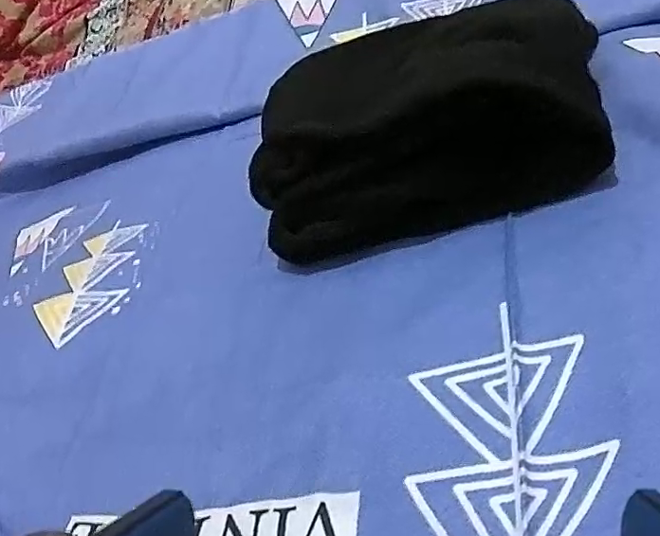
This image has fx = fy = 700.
Compare the depth of the point at (180, 60) and the point at (474, 532). Which is farther? Tell me briefly.
Answer: It's the point at (180, 60).
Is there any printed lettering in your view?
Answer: Yes, near the bottom edge.
what depth is the white stacked-triangle design at (516, 528) at
Tell me briefly.
Answer: 25 cm, roughly.
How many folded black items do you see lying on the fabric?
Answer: There is one folded black item.
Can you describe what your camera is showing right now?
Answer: I see a folded black cloth item resting on a blue fabric printed with white and yellow triangle designs and some lettering. A red patterned textile shows in the top left corner, and dark gripper tips poke in at the bottom edge.
If I'm looking through this camera, how far away is the point at (360, 211)? Tell me briefly.
Answer: Approximately 41 cm.
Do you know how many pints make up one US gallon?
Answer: Eight pints.
What distance is the point at (28, 72) from the camera at? Tell me briefly.
Answer: It's roughly 97 cm from the lens.
